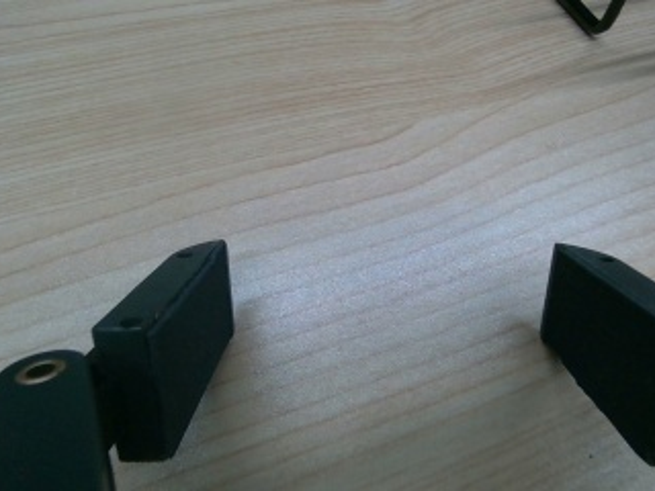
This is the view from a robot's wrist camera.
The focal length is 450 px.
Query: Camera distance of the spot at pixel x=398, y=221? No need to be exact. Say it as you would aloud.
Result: five inches
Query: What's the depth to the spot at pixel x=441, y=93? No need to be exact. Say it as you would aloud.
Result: six inches
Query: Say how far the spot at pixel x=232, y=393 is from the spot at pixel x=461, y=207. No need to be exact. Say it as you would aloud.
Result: three inches
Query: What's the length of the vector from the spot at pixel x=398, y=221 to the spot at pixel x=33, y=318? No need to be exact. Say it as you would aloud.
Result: four inches
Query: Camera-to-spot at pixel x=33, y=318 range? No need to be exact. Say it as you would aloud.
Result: four inches
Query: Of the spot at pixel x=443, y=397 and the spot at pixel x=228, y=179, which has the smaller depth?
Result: the spot at pixel x=443, y=397
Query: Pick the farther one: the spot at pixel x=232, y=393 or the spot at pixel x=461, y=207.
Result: the spot at pixel x=461, y=207
